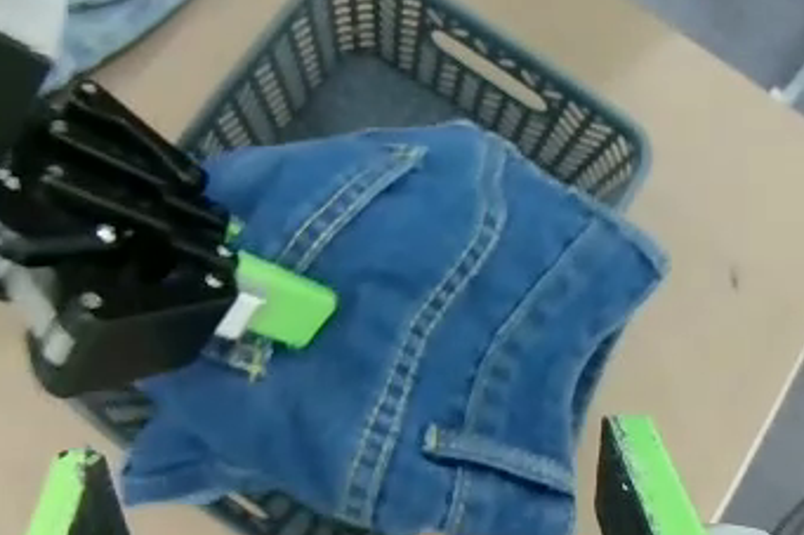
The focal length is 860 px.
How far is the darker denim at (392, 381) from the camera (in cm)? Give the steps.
Actual size ≈ 14.7 cm
Opposite edges: (373, 528), (426, 129)
Apparent size = √((426 - 373)² + (528 - 129)²) = 403 px
Distance from the camera = focal length × actual size / apparent size = 860 × 14.7 / 403 = 31.4 cm
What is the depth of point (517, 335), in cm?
31.2
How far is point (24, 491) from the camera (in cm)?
50.0
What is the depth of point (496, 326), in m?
0.309
